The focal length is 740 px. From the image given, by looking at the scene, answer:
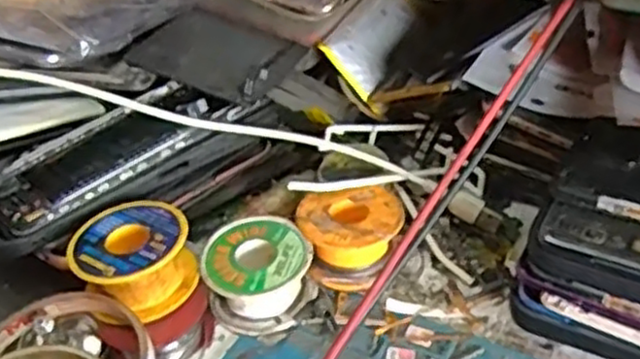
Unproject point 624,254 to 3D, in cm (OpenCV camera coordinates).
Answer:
(11.9, 2.9, 28.7)

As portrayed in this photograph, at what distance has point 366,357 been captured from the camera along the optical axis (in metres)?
0.339

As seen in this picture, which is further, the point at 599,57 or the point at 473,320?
the point at 599,57

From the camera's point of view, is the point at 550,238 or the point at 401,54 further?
the point at 401,54

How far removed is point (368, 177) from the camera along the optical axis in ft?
1.297

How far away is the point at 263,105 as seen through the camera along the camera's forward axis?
406 mm

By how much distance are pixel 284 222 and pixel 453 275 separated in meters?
0.090

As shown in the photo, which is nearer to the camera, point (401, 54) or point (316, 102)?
point (316, 102)

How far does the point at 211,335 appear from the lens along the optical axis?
1.171 feet

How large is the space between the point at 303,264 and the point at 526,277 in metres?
0.103

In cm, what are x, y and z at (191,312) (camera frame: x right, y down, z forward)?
(-5.9, 6.1, 33.7)

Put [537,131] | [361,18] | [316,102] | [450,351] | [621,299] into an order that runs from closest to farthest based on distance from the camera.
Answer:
[621,299], [450,351], [537,131], [316,102], [361,18]

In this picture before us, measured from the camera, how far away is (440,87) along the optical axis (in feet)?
1.336

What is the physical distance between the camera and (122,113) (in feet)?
1.256

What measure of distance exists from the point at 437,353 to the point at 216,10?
0.241 meters

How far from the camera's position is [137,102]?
0.392 meters

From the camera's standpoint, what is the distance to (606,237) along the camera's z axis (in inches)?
11.56

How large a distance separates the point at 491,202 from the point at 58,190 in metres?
0.230

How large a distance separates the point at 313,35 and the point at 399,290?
161 mm

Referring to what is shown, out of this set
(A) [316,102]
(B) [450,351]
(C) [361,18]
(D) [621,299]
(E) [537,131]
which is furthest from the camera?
(C) [361,18]

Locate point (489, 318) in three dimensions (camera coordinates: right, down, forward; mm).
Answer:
(82, 67, 354)

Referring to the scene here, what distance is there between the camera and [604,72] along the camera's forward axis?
390 millimetres

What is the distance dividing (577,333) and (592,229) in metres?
0.049
